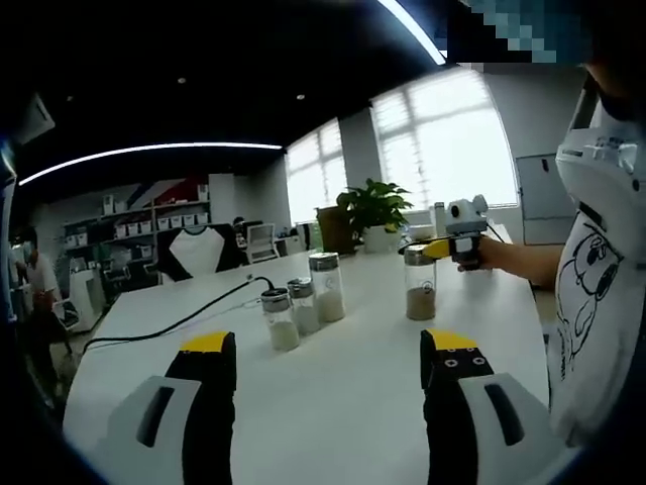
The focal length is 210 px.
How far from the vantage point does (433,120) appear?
209.8 cm

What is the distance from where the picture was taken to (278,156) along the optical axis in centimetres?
452.3

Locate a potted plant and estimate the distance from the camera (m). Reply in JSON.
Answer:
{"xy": [375, 212], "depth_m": 1.023}

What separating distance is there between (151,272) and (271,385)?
474.2 centimetres

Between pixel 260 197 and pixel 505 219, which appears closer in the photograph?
pixel 505 219

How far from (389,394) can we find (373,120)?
125.25 inches

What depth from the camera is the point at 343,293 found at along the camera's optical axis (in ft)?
1.71

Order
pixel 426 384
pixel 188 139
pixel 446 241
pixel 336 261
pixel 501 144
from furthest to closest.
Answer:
pixel 188 139 → pixel 501 144 → pixel 336 261 → pixel 446 241 → pixel 426 384

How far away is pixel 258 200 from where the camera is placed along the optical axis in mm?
5275

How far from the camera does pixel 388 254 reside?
3.203 feet

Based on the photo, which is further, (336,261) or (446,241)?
(336,261)

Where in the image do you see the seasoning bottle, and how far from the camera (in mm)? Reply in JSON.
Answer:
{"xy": [421, 283], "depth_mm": 309}

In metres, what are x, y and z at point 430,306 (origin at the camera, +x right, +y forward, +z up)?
(0.167, 0.314, -0.110)

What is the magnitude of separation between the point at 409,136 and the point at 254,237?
2.53m

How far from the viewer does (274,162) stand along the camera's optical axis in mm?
4650

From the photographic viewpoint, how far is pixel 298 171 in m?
4.14

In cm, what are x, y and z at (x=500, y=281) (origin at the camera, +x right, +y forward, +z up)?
(41.4, 38.8, -10.0)

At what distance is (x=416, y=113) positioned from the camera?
223.1 centimetres

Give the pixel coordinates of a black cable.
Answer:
[181, 322]

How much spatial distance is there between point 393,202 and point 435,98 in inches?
83.48
